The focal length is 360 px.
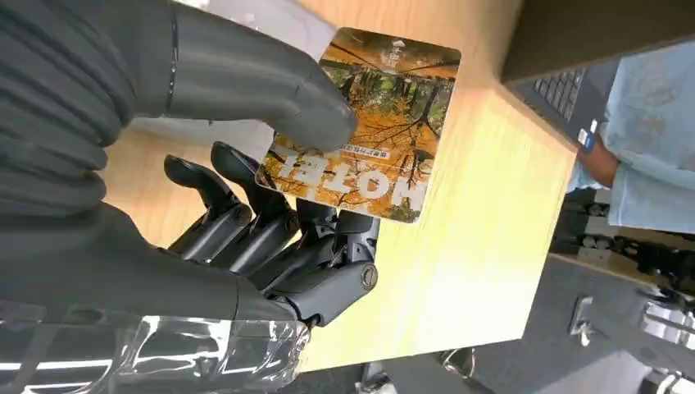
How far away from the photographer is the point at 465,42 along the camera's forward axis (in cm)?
31.7

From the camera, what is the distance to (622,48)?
237 millimetres

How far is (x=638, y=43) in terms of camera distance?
0.746 ft

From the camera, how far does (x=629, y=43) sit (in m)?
0.233

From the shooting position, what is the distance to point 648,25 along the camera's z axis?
0.223 meters

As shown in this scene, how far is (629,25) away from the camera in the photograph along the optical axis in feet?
0.769

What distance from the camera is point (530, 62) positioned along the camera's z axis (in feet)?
1.024

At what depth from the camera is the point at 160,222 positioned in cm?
20.3

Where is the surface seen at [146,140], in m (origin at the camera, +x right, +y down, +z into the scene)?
(-0.108, -0.032, 0.189)

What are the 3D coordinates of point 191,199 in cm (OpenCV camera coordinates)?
(-9.3, 0.0, 21.0)

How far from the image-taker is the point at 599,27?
254 millimetres

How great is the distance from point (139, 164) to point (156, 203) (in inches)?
0.92

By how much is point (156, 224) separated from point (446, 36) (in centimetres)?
26.6

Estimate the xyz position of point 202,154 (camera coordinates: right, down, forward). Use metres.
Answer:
(-0.086, -0.026, 0.208)
